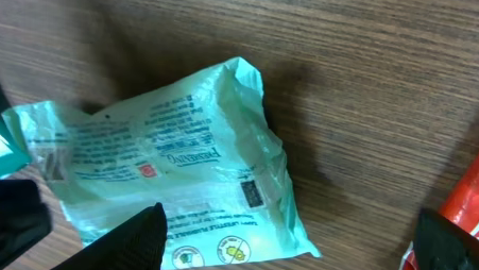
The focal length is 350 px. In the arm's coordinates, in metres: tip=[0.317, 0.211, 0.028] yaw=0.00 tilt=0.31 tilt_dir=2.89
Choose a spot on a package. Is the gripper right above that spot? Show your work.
Package: pixel (178, 148)
Where the gripper would land: (321, 154)
Offset right in the picture ≈ -0.043 m
Offset up in the picture ≈ 0.010 m
Picture right, in the arm's axes = (cos(yaw), sin(yaw)) = (cos(0.00), sin(0.00)) = (1.000, 0.000)
Picture up, in the arm's axes = (-sin(yaw), cos(yaw)) = (0.000, 1.000)
Move = offset right × picture right + offset up × picture up = -0.043 × (1.000, 0.000) + 0.010 × (0.000, 1.000) = (-0.043, 0.010) m
Goal = tip + move = (0.317, 0.211) + (-0.043, 0.010) = (0.274, 0.221) m
Length of the move = √((-0.043)² + 0.010²) = 0.044 m
Lined up (within 0.02 m)? 0.044 ≥ 0.02, so no
